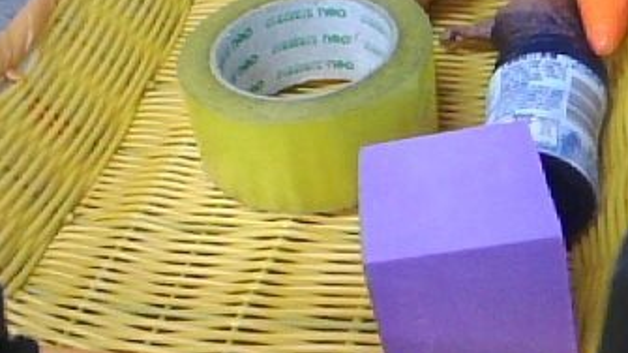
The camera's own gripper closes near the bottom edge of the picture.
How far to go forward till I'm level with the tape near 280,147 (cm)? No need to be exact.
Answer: About 23 centimetres.
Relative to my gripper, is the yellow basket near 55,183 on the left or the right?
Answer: Left, that's it.
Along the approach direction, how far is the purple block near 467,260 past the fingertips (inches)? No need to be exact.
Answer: 5 inches or so.
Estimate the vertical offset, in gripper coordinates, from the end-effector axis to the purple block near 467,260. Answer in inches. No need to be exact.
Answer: Move the gripper 3 inches down.
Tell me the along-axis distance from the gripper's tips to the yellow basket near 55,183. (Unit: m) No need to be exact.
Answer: It's 0.26 metres.
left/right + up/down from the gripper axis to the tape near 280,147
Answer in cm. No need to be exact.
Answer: Shift 1 centimetre left and 8 centimetres down.
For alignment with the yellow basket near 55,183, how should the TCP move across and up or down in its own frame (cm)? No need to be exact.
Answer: Move 11 centimetres left and 11 centimetres down.
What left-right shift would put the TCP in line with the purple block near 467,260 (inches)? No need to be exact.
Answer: About 2 inches right, I think.
